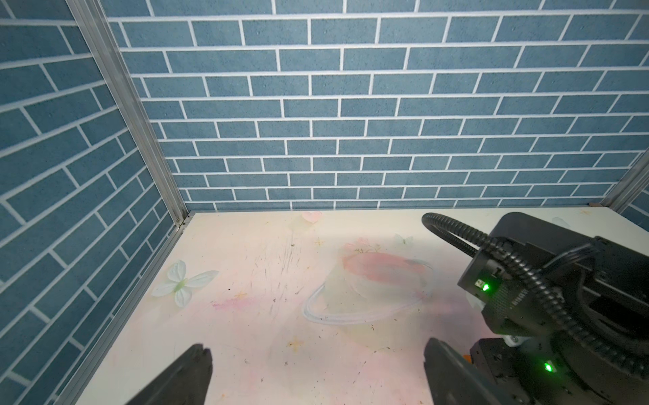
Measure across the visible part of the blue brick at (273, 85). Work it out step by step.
Real size ≈ 11.4 cm
Edge pixels: (252, 86), (308, 85)
Apparent size = sqrt((308 - 252)^2 + (86 - 85)^2) = 56 px
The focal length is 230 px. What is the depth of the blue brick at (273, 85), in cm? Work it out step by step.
Distance = focal length * real size / apparent size = 230 * 11.4 / 56 = 46.8 cm
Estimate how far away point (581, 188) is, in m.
0.585
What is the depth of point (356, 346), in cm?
34.6
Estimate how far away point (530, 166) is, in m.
0.553
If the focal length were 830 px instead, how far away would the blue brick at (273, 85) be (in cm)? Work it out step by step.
Distance = focal length * real size / apparent size = 830 * 11.4 / 56 = 169.0 cm
